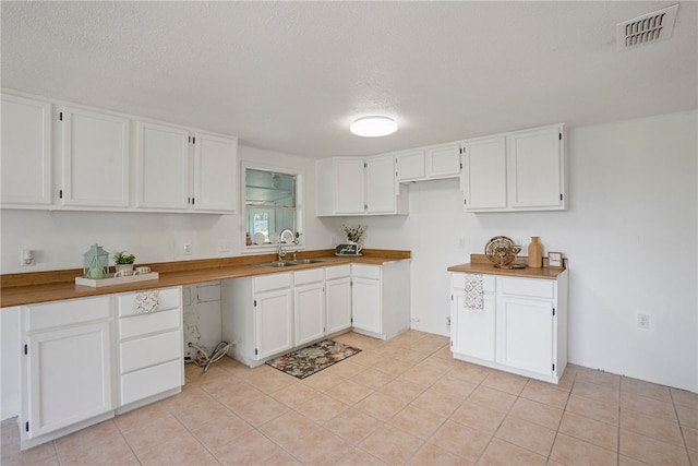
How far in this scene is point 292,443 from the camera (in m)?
2.10

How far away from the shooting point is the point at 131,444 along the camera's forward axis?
2092 mm

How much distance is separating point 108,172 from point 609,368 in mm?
4434

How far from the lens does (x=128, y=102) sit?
7.86ft

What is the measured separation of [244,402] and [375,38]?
2.55 m

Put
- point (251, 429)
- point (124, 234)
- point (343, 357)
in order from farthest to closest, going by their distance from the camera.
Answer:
1. point (343, 357)
2. point (124, 234)
3. point (251, 429)

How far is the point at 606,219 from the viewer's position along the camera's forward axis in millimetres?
3035

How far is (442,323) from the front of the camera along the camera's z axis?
4066mm

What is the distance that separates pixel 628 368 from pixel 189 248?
13.4ft

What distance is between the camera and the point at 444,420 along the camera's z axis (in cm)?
233

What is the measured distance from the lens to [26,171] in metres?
2.24

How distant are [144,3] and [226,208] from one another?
6.67 ft

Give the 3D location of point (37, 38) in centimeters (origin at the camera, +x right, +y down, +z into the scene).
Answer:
(-145, -90, 160)

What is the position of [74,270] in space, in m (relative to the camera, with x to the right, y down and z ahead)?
(-2.11, 0.28, 2.64)

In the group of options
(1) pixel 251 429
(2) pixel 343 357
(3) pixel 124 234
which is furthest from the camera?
(2) pixel 343 357

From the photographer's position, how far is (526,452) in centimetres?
200

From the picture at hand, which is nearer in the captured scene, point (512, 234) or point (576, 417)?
point (576, 417)

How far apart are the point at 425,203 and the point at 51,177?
347 centimetres

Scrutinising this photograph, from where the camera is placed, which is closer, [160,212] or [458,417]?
[458,417]

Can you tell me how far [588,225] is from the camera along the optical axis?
3.12 meters

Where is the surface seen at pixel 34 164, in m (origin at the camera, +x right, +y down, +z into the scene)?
(-2.06, -0.45, 2.26)

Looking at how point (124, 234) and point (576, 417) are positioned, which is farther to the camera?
point (124, 234)

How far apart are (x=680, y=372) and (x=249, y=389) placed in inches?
136
